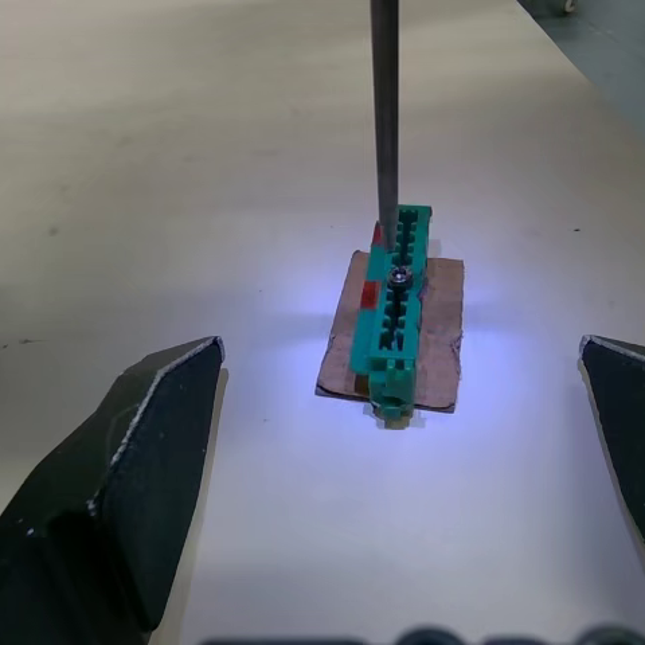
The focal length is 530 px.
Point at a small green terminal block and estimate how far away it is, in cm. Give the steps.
Location: (384, 350)
Opposite edges: (359, 308), (421, 314)
Size in pixels = √((421 − 359)² + (314 − 308)²) = 62 px
Actual size ≈ 1.1 cm
Distance = focal length × actual size / size in pixels = 530 × 1.1 / 62 = 9.4 cm
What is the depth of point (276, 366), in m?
0.110
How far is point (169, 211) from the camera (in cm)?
14.5
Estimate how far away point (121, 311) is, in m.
0.121
